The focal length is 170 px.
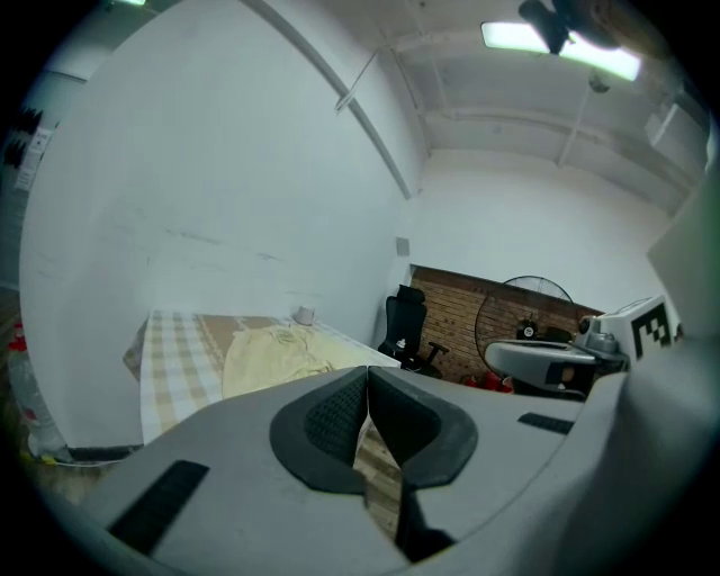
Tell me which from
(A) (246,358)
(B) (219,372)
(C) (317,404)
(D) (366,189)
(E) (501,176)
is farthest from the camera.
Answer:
(E) (501,176)

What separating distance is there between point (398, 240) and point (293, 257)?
1270 mm

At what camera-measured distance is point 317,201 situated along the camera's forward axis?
844 millimetres

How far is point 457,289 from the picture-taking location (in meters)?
1.749

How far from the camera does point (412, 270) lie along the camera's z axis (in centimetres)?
196.5

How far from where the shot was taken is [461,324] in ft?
5.510

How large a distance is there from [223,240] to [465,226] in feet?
6.423

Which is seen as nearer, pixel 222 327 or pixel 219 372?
pixel 219 372

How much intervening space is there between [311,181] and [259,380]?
87.8 cm

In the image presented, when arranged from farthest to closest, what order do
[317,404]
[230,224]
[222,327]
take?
[230,224], [222,327], [317,404]

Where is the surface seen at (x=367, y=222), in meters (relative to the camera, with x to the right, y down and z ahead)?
(0.031, -0.495, 1.268)

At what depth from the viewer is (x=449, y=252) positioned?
162.9cm

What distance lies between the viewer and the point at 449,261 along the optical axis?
1625 mm

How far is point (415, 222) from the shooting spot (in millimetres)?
1848

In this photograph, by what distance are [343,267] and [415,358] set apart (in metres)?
1.211

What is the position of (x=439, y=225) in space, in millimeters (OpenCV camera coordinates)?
(827, -658, 1703)

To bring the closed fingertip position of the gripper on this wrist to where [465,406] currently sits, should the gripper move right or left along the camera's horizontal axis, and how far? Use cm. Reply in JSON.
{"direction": "right", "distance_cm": 3.1}

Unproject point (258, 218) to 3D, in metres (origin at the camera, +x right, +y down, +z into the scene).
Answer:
(-0.439, -0.281, 0.617)

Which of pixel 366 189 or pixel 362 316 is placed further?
pixel 362 316

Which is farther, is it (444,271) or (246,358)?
(444,271)

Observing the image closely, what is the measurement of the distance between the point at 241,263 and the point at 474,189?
222.1cm

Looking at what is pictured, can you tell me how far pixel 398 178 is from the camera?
144.2 cm

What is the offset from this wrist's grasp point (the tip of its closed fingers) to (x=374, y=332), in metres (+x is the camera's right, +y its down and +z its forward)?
(0.114, 0.479, 1.780)

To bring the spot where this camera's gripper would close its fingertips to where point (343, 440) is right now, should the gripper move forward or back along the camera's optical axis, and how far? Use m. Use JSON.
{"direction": "back", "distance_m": 0.037}

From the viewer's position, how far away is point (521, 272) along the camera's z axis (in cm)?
125.7

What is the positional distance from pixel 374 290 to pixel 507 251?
1.385 m

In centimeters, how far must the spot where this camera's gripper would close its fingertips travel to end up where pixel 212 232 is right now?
71.4
